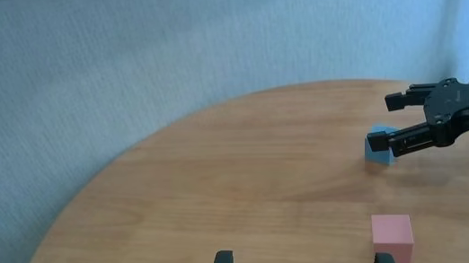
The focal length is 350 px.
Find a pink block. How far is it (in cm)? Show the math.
Location: (390, 228)
Edges: (373, 241), (413, 241)
Size in the image = 413 - 373 = 40 px
Physical size ~ 3.0 cm
Depth = focal length * physical size / size in the image = 350 * 3.0 / 40 = 26.2 cm
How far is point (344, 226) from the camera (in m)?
0.33
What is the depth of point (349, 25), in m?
0.88
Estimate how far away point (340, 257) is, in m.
0.30
